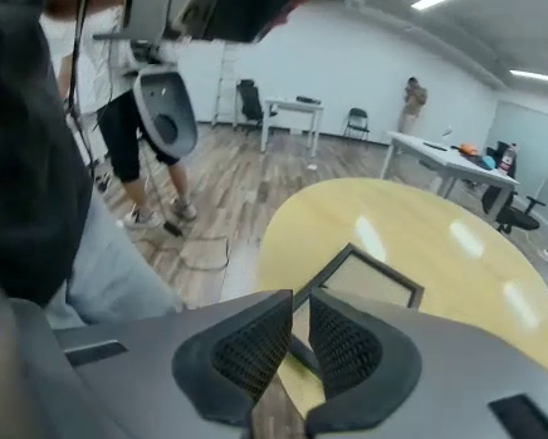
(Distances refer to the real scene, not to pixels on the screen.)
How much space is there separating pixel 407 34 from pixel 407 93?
1.414m

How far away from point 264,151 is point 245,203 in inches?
55.06

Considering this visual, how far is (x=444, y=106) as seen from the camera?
10.322ft

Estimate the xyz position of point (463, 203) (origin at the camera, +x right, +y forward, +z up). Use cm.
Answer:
(276.8, 200.8, 15.8)

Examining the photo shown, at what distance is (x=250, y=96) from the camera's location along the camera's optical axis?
326.7 centimetres

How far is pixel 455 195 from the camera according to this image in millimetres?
2183

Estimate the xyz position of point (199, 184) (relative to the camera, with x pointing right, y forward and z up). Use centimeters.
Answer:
(-73.3, 179.6, 33.0)

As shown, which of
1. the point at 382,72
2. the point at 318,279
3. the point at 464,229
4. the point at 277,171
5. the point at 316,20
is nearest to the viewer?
the point at 318,279

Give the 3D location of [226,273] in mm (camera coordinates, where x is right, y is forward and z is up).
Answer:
(-265, 1061, -304)

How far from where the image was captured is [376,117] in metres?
3.620

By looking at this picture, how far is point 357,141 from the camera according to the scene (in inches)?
158.87

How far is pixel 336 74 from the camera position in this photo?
3.163m

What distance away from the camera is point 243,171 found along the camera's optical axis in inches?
82.49

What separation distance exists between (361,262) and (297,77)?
4.271 metres

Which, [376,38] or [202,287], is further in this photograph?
[376,38]

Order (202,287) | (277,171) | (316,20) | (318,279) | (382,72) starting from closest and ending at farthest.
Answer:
(318,279) < (202,287) < (277,171) < (316,20) < (382,72)

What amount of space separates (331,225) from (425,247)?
175 millimetres

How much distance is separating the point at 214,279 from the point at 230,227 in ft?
1.448

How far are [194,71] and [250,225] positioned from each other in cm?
397.1

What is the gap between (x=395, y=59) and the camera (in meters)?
2.771

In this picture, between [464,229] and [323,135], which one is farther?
[323,135]

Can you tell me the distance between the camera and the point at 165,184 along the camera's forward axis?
5.696 feet

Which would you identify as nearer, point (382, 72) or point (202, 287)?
point (202, 287)
